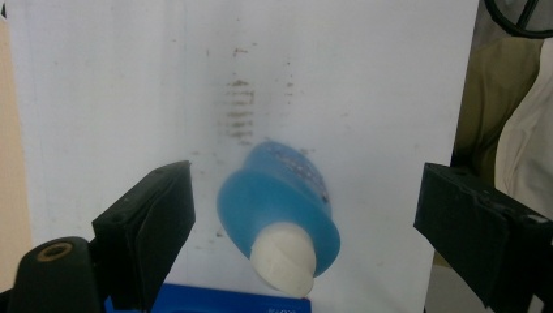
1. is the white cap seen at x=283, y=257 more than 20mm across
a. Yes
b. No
a
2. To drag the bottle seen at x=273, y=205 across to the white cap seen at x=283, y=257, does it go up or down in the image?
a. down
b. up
a
